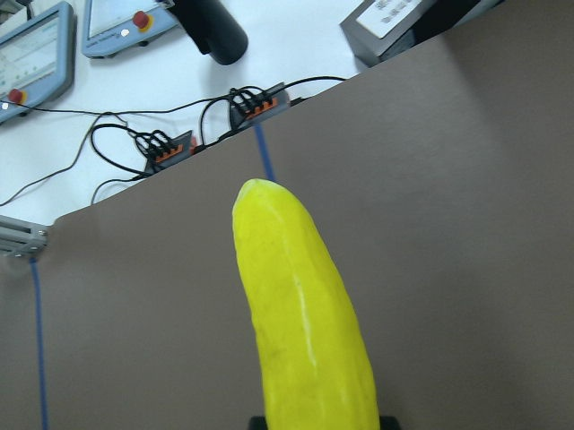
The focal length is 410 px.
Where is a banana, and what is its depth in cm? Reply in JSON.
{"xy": [314, 360], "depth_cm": 13.3}
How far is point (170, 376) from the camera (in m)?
0.48
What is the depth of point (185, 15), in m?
0.61
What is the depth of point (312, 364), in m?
0.13
